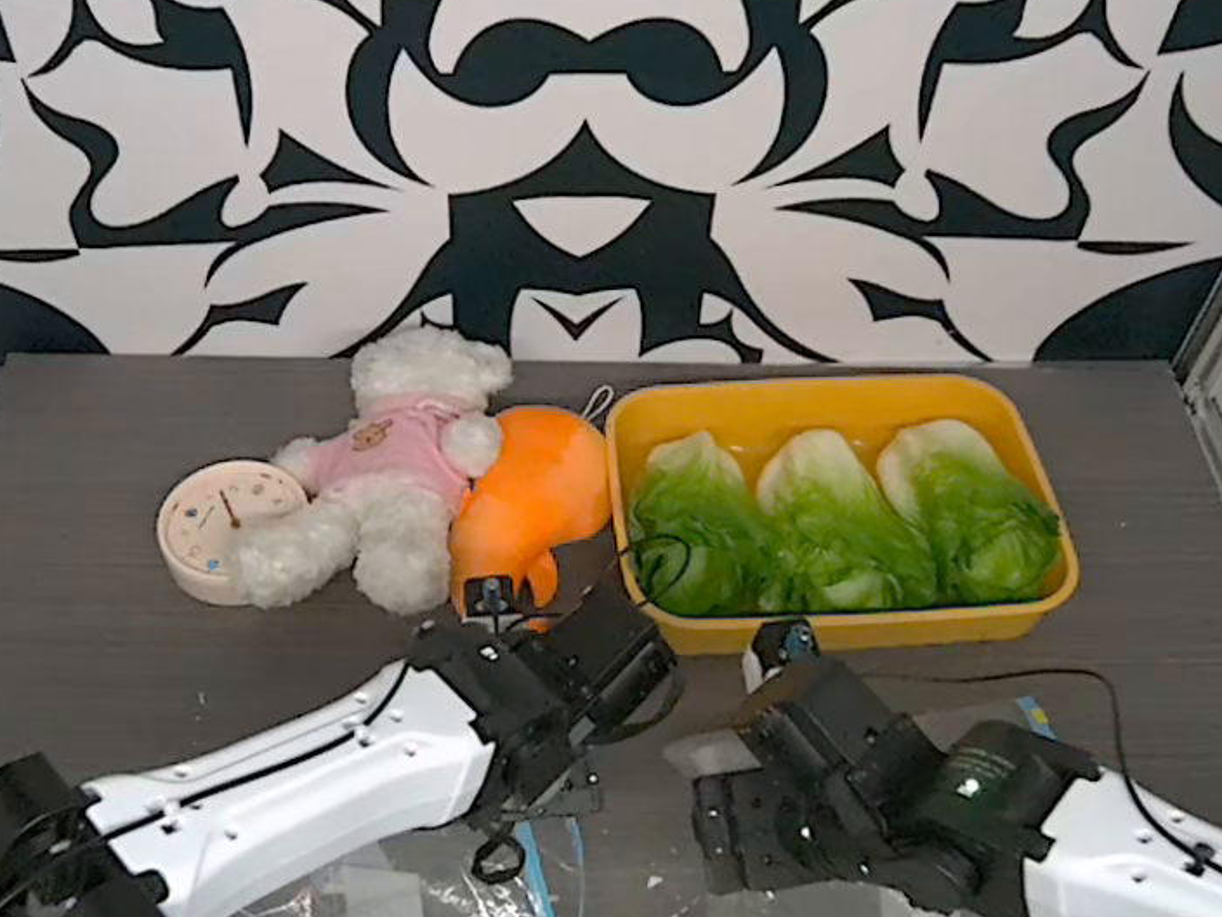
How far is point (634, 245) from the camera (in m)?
1.17
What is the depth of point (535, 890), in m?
0.85
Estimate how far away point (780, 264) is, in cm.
119.7
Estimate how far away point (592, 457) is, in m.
1.07
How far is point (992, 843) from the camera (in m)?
0.56
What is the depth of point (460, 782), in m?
0.58
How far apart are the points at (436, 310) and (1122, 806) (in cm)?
80.9
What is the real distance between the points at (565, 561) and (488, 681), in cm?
46.5
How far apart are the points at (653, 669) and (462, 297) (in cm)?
60.6
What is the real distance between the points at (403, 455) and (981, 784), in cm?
57.9
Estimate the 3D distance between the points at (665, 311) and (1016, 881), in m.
0.76
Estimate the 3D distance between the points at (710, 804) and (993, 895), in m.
0.21
